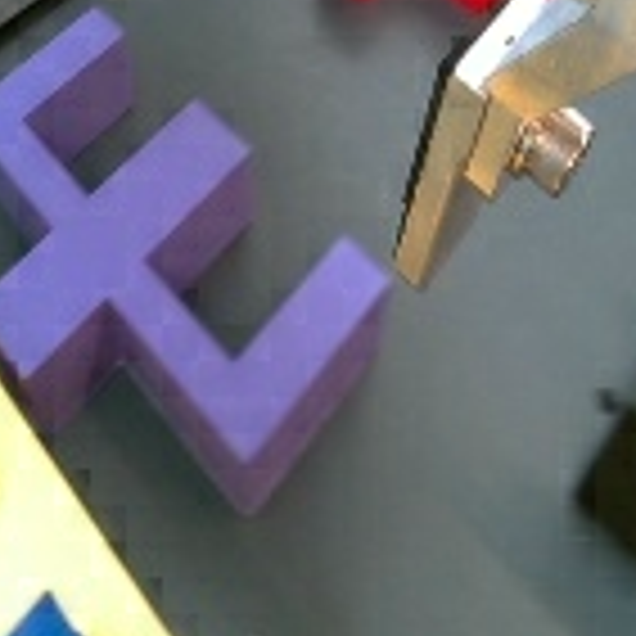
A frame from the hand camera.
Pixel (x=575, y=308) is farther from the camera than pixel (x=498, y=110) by 15.7 cm.
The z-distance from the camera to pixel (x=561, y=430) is 24.9 cm.
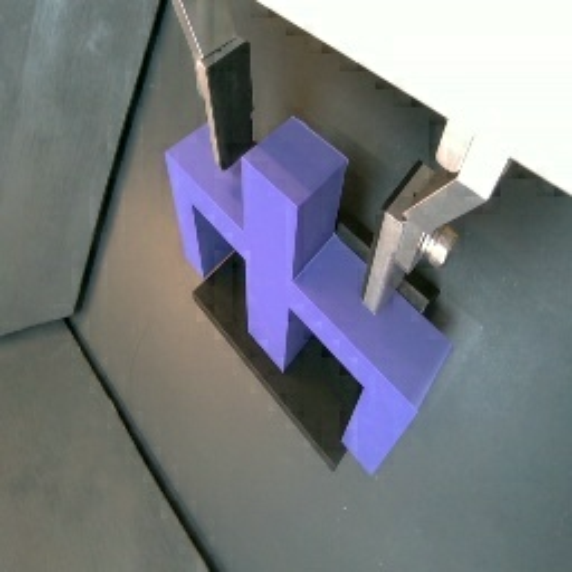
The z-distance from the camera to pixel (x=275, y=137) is 14.2 cm.
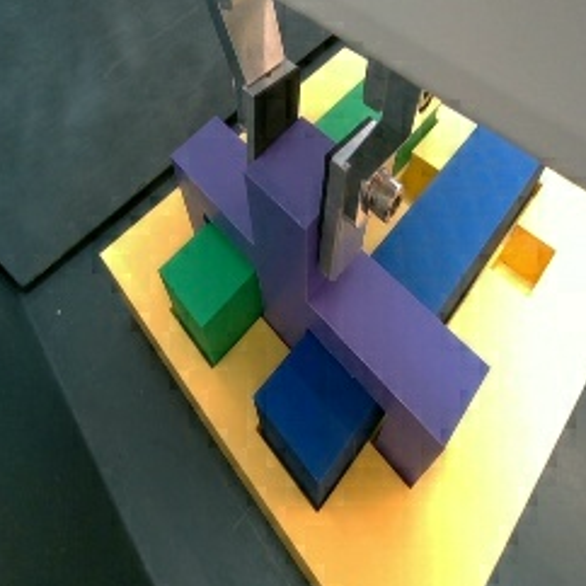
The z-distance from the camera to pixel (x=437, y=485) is 16.1 cm.
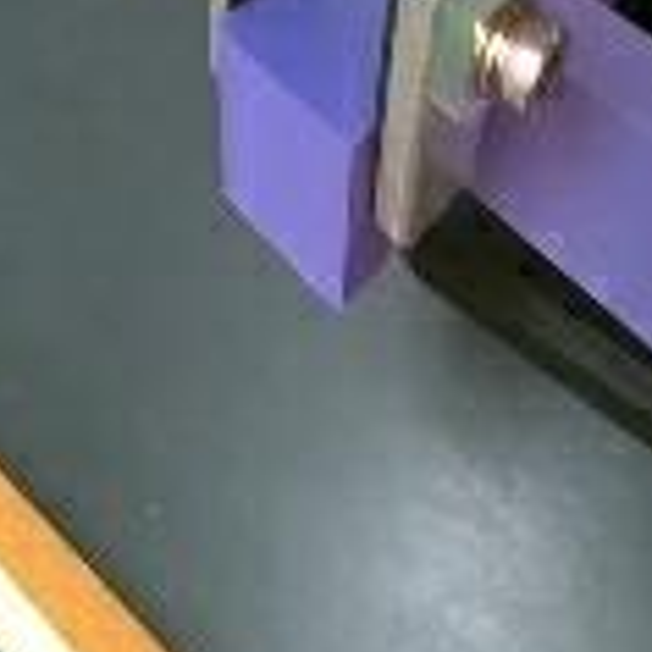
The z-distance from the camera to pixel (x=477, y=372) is 26.4 cm.
